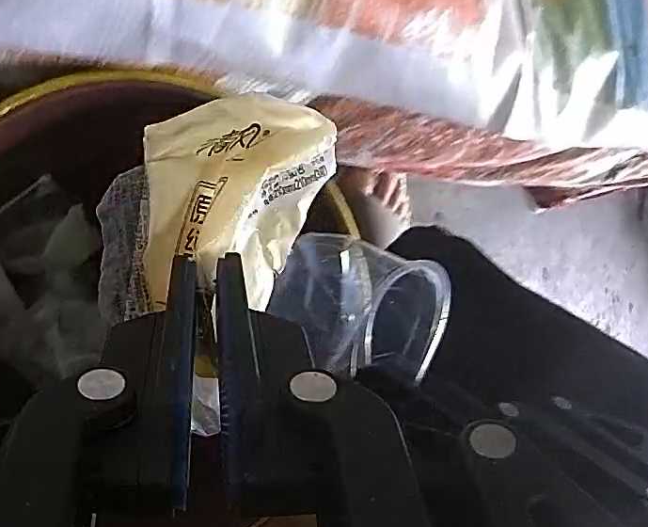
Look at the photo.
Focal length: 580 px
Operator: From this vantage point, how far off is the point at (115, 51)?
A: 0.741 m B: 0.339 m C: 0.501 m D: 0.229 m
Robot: D
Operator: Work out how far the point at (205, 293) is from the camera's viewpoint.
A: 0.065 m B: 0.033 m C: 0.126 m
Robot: C
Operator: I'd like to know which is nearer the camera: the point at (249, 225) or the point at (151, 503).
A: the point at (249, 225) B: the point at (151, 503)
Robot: B
